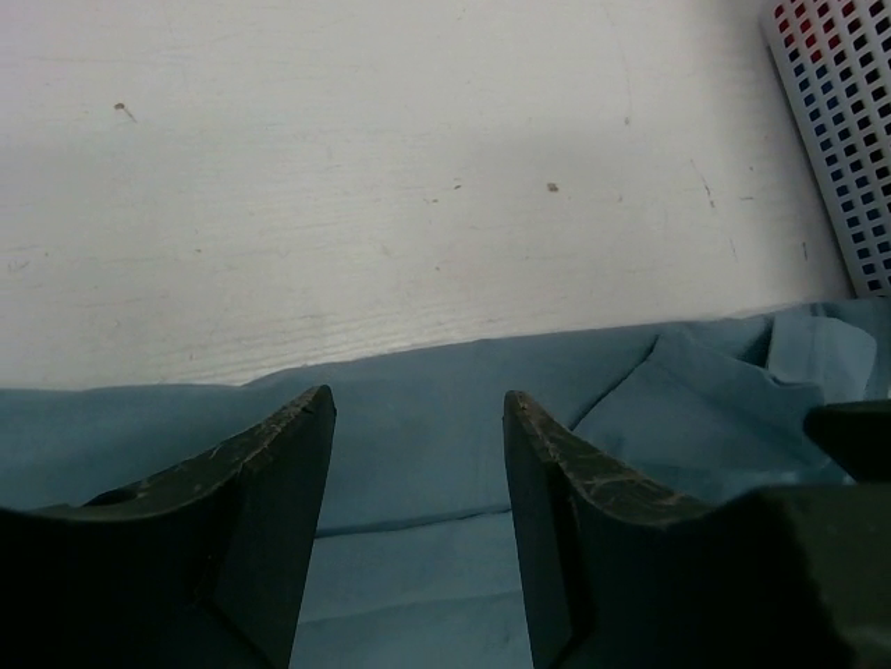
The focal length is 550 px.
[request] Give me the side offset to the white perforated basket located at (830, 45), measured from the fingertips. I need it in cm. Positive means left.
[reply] -24.1
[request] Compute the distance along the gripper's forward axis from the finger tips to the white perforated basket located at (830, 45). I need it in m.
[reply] 0.263
